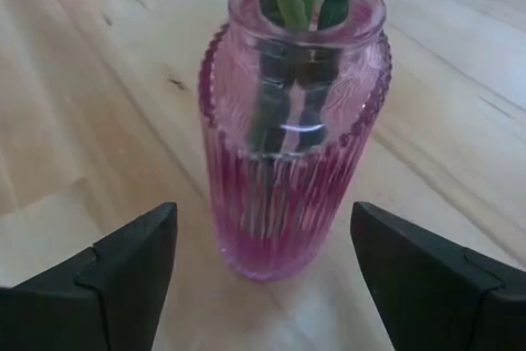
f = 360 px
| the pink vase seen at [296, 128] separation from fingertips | 42 millimeters. |
